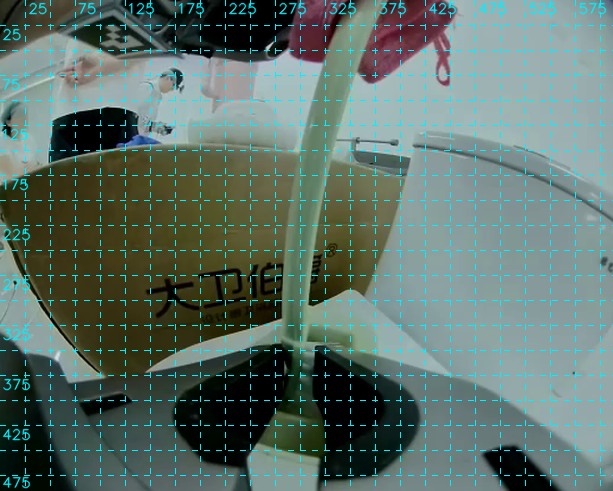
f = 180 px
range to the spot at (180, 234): 23.1 cm
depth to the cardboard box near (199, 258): 26.0 cm
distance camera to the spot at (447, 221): 21.6 cm
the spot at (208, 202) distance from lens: 23.8 cm
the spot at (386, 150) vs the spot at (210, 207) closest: the spot at (210, 207)
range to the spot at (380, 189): 40.7 cm
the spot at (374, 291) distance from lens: 34.8 cm
